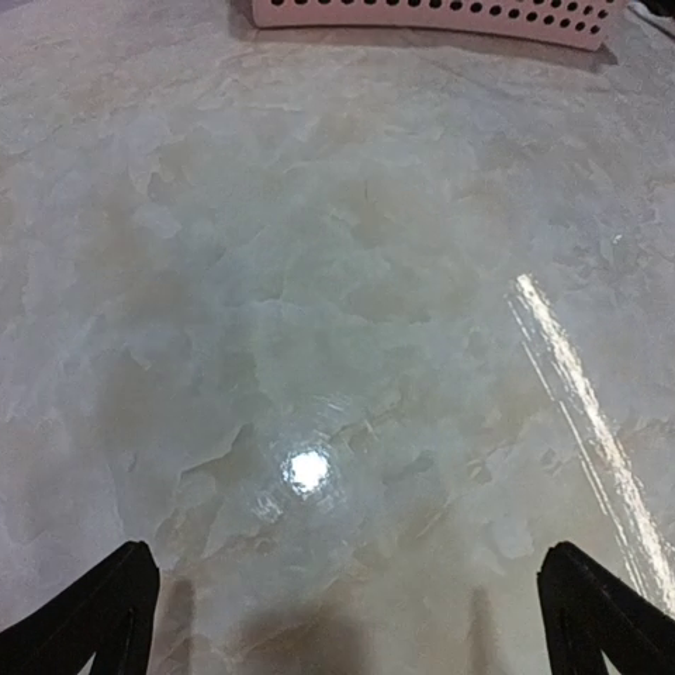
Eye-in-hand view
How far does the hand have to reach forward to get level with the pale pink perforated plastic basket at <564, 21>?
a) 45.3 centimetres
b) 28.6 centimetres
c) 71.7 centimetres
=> b) 28.6 centimetres
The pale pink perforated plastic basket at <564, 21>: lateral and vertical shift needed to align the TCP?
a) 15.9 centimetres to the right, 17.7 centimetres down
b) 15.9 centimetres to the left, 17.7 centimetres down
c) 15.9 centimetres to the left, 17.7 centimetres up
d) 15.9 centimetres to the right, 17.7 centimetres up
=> d) 15.9 centimetres to the right, 17.7 centimetres up
